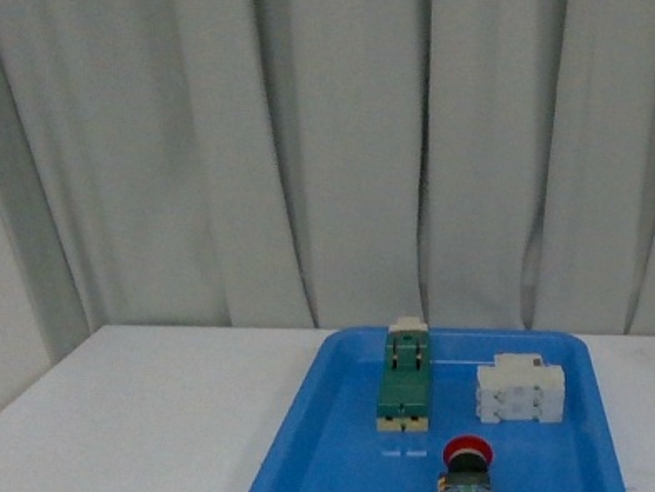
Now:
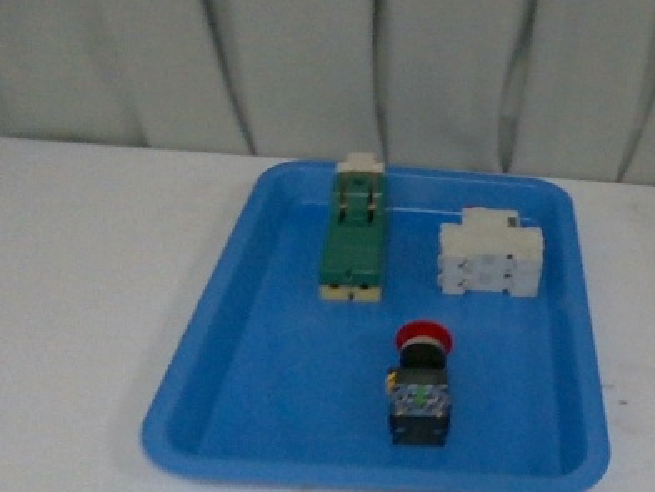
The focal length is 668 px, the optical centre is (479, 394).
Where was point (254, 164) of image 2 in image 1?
[317, 334]
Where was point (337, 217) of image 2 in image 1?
[390, 365]
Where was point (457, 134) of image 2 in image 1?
[486, 302]
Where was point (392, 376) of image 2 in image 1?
[442, 480]
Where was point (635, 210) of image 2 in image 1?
[643, 355]
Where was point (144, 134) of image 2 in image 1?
[229, 316]
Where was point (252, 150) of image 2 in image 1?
[316, 325]
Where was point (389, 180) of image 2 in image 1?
[431, 338]
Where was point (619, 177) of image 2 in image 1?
[625, 330]
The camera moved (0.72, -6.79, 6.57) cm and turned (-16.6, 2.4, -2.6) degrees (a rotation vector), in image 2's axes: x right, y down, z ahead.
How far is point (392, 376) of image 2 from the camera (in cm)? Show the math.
Match in image 1: (442, 480)
Lens distortion: small
Without the rotation = (442, 480) rotated by (16.6, -2.4, 2.6) degrees = (414, 283)
Shift in y = 283 − 376 = -93 px
Pixels from centre = 283 − 394 = -111 px
Depth = (focal length × move down − pixels from centre × move ahead) / shift = (668 × (-6.79) − (-111) × 6.57) / (-93) = (-4535.72 − (-729.27)) / (-93) = -3806.45 / (-93) = 40.9 cm
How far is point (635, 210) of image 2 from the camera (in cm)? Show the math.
Match in image 1: (643, 355)
Lens distortion: small
Without the rotation = (643, 355) rotated by (16.6, -2.4, 2.6) degrees = (629, 161)
Shift in y = 161 − 210 = -49 px
Pixels from centre = 161 − 394 = -233 px
Depth = (focal length × move down − pixels from centre × move ahead) / shift = (668 × (-6.79) − (-233) × 6.57) / (-49) = (-4535.72 − (-1530.81)) / (-49) = -3004.91 / (-49) = 61.3 cm
